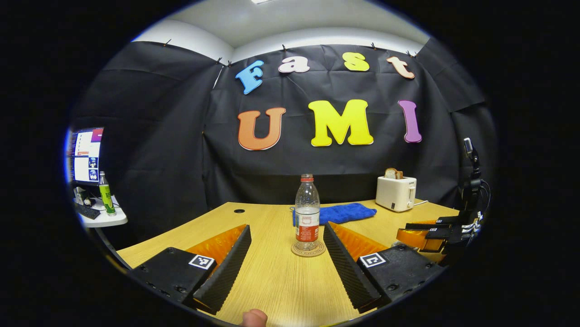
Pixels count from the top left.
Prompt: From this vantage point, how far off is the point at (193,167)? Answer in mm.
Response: Approximately 680 mm.

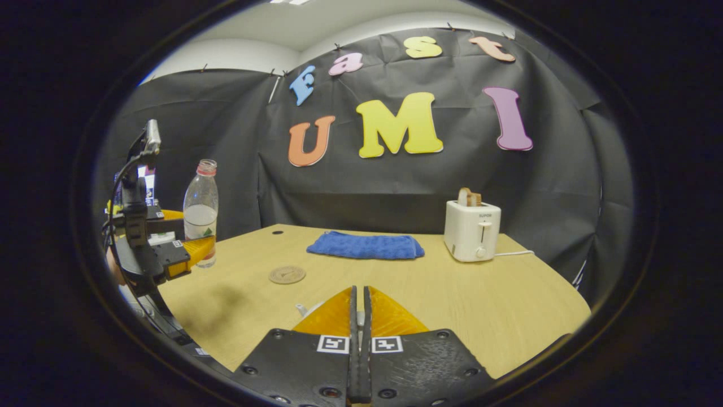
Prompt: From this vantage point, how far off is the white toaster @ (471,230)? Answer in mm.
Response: Approximately 417 mm.

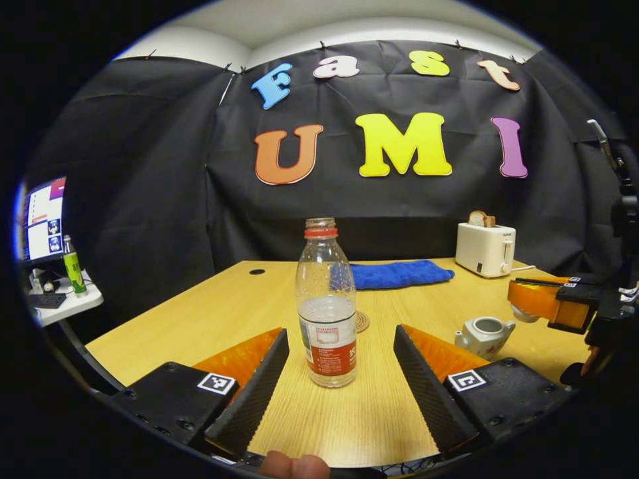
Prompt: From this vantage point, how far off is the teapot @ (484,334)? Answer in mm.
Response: Approximately 148 mm.

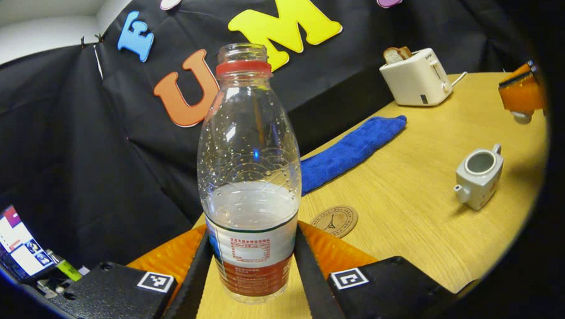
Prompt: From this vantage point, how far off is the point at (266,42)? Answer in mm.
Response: Approximately 541 mm.

